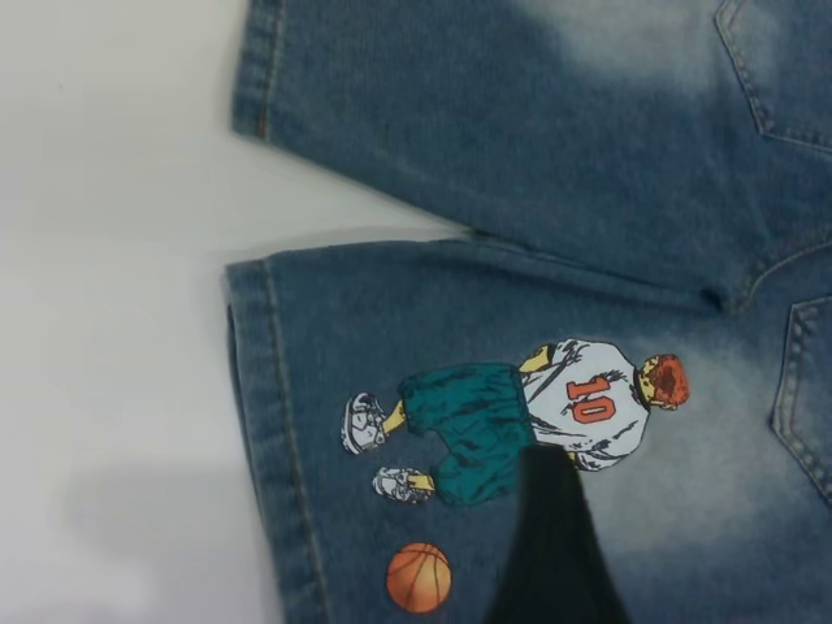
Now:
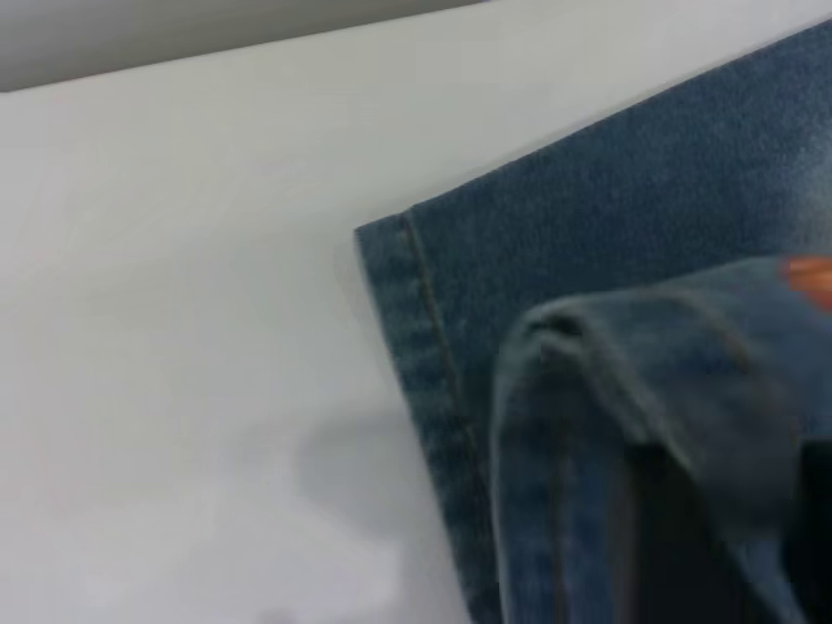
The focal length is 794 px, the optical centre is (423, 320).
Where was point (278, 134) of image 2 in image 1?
out of view
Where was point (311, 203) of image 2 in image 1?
out of view
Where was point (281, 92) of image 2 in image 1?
out of view
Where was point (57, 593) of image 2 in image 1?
out of view
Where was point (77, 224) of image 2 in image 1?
out of view
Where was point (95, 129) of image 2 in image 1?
out of view
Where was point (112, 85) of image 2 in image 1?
out of view
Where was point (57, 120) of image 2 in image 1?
out of view
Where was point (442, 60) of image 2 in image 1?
out of view
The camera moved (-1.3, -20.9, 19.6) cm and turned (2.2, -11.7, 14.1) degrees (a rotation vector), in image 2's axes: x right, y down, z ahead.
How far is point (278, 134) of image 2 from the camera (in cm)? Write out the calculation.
Match in image 1: out of view, so can't triangulate
Depth by eye ~ 26.0 cm
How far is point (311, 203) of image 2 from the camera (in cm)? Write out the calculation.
Match in image 1: out of view, so can't triangulate
Depth by eye ~ 25.1 cm
